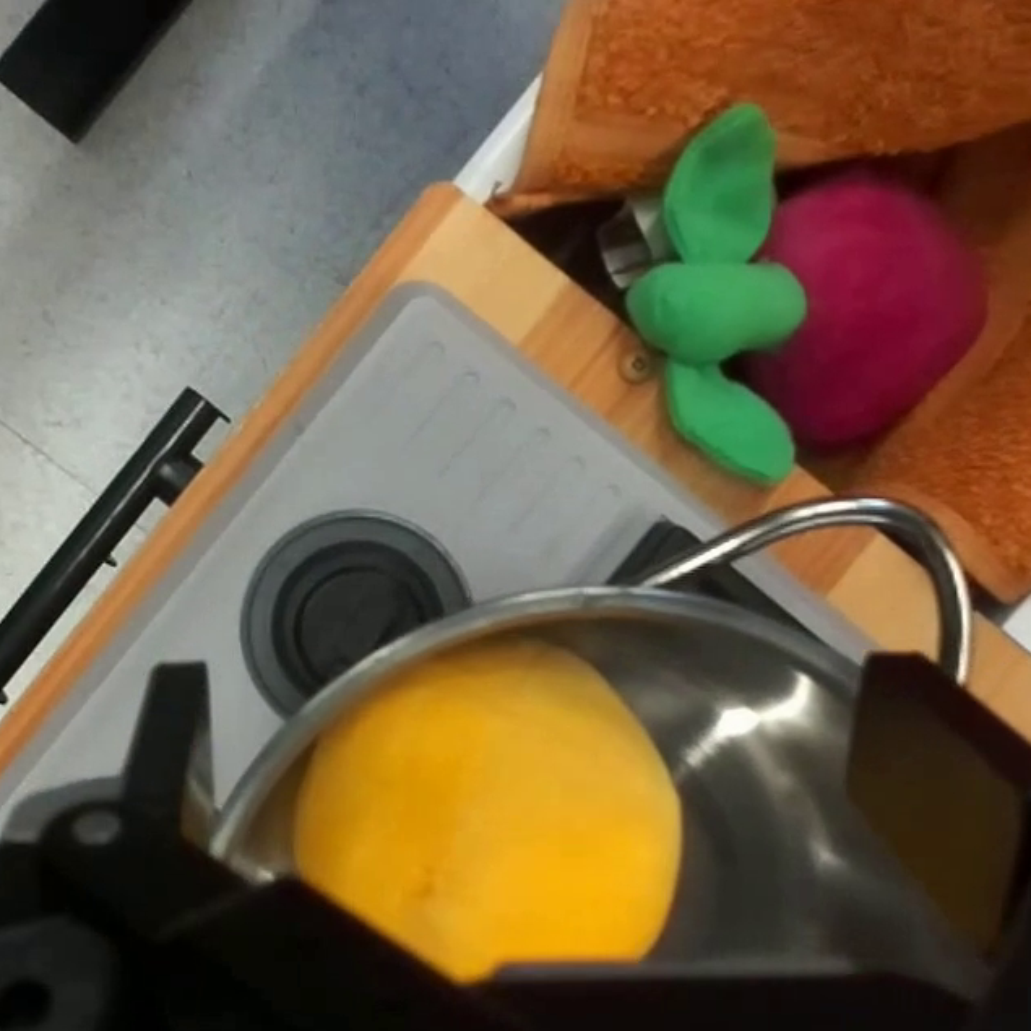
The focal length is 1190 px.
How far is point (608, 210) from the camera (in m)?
0.284
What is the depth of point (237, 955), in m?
0.088
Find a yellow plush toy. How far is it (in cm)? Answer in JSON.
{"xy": [483, 799], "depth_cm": 18.2}
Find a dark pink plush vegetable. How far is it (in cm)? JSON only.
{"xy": [871, 309], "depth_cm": 26.8}
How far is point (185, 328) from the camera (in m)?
0.797
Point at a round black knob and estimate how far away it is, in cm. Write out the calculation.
Pixel: (359, 604)
Endpoints: (242, 652), (429, 538)
Span in pixels = sqrt((429 - 242)^2 + (652 - 538)^2) = 219 px
Actual span: about 4.6 cm
Depth = focal length * actual span / span in pixels = 1190 * 4.6 / 219 = 25.0 cm
